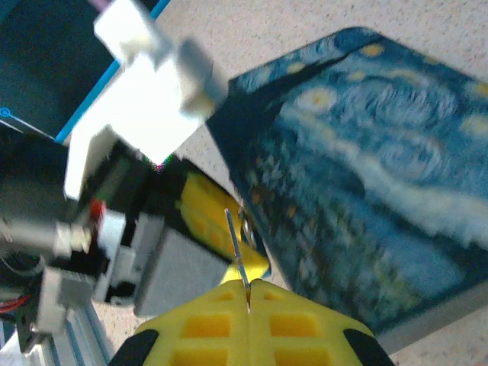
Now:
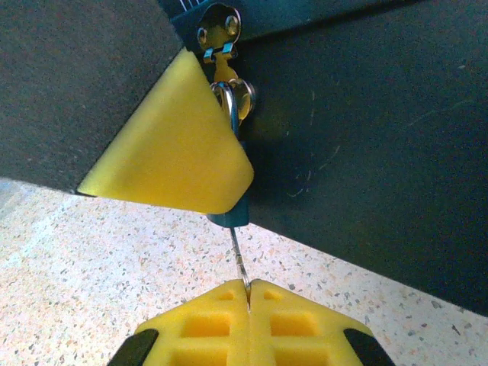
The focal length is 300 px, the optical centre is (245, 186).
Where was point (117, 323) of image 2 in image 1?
hidden
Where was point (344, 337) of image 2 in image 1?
on the gripper
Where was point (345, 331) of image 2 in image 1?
on the gripper
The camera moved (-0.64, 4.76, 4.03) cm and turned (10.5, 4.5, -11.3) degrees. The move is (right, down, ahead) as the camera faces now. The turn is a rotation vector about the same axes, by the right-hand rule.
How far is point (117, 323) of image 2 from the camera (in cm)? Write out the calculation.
Same point in image 1: hidden, so can't triangulate
Estimated depth ≈ 19.8 cm
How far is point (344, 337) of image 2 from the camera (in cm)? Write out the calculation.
Same point in image 1: it moves with the camera, so can't triangulate
Estimated depth ≈ 6.0 cm
